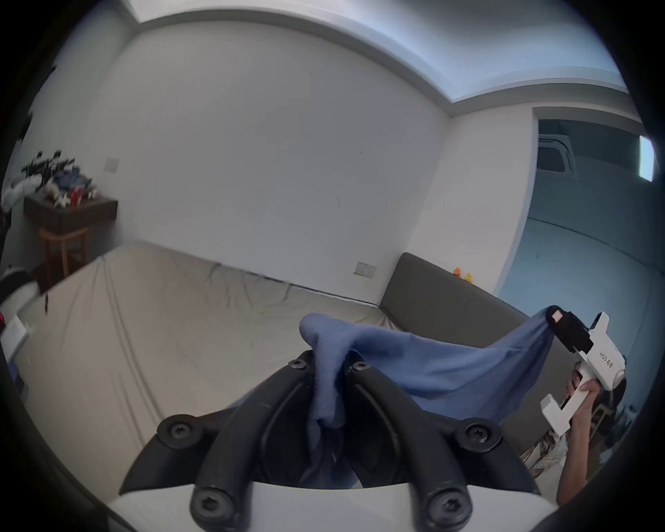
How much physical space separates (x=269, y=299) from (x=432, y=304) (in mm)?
968

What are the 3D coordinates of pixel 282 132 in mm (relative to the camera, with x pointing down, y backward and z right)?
(-857, -1043, -321)

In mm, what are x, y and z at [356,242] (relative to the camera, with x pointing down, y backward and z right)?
(-180, -1418, 169)

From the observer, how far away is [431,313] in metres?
1.087

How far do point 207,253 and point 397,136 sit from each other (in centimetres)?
159.6

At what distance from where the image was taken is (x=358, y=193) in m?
1.304

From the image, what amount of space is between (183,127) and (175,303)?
1.134 m

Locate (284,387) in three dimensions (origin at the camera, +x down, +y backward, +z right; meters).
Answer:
(0.049, -0.070, -0.020)

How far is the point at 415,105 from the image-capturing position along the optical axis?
1.148 metres

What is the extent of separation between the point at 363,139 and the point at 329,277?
102.8cm

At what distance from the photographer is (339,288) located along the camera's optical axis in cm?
150.4

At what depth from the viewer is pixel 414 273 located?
4.363 ft

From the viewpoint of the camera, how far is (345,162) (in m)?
1.209

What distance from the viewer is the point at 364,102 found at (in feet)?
3.533

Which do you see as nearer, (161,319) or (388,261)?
(161,319)

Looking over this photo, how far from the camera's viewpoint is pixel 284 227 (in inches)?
49.40

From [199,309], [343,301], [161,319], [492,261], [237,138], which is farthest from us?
[343,301]

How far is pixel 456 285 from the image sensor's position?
3.179ft

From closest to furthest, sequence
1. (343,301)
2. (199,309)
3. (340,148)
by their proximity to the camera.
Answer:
(199,309) → (340,148) → (343,301)

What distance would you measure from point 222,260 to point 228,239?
0.497 ft

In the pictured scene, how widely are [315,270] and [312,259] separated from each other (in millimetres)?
84

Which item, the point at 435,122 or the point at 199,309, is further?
the point at 435,122
